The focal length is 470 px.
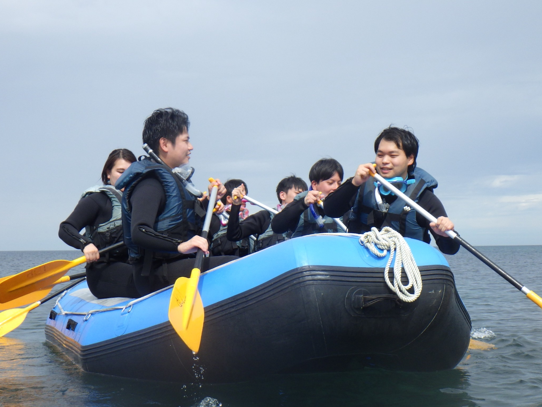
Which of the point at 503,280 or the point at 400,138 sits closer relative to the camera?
the point at 400,138

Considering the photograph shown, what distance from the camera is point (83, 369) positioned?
3711 millimetres

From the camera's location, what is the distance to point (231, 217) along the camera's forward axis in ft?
14.6

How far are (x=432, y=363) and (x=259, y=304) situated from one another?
3.95 feet

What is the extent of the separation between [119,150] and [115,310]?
1649 mm

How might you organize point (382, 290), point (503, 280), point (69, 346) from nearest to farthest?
point (382, 290), point (69, 346), point (503, 280)

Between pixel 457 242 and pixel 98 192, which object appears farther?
pixel 98 192

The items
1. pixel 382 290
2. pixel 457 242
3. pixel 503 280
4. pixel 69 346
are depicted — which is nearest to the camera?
pixel 382 290

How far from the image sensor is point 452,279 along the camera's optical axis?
111 inches

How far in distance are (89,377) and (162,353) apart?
92cm

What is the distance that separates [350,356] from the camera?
280cm

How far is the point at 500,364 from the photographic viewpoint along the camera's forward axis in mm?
3969

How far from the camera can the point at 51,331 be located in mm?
4879

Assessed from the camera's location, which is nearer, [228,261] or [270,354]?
[270,354]

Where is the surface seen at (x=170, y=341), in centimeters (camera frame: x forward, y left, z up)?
(297, 64, -88)

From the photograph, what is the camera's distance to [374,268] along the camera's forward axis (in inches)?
103

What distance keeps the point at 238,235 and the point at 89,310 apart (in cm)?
155

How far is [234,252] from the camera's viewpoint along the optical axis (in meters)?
5.97

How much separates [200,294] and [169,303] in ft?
0.69

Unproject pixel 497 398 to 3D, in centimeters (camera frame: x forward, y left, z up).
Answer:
(309, -150, -129)

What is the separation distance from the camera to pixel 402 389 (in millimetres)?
3092

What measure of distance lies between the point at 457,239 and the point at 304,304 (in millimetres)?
1162

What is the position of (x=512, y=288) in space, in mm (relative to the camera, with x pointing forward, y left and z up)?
(10828, -5593, -1959)
